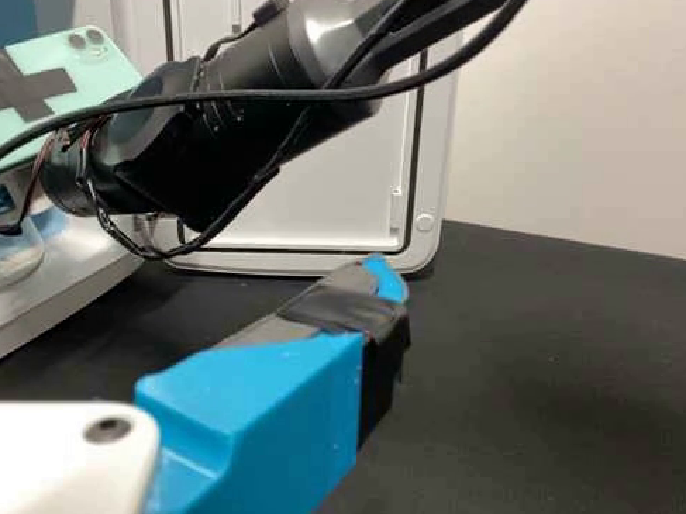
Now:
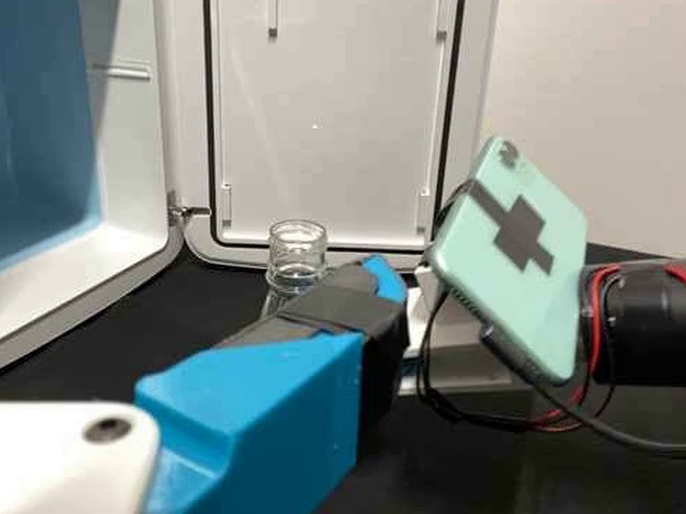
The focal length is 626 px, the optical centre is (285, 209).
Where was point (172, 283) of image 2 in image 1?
[138, 291]
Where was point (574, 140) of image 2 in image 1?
[547, 136]
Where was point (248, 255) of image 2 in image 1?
[220, 259]
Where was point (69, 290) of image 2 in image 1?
[27, 302]
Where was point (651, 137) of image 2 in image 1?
[624, 131]
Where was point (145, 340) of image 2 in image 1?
[108, 351]
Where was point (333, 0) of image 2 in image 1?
out of view
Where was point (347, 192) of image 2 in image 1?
[317, 193]
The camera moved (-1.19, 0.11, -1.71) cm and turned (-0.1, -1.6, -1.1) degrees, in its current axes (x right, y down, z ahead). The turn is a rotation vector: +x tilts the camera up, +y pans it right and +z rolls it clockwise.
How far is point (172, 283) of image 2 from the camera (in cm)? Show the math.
In image 1: (138, 291)
Lens distortion: small
Corrected for the turn = (138, 291) rotated by (0.1, 1.6, 1.1) degrees = (155, 287)
Shift in x = 155 - 172 = -17 px
Pixels from centre = 155 - 285 = -130 px
Depth = (focal length * move right - pixels from centre * move ahead) / shift = (626 * (-1.19) - (-130) * (-1.71)) / (-17) = (-744.94 - 222.3) / (-17) = -967.24 / (-17) = 56.9 cm
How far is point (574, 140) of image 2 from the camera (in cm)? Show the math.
In image 1: (547, 136)
Lens distortion: small
Corrected for the turn = (547, 136) rotated by (0.1, 1.6, 1.1) degrees = (569, 139)
Shift in x = 569 - 574 = -5 px, too small to triangulate
Estimated depth ~ 65.8 cm
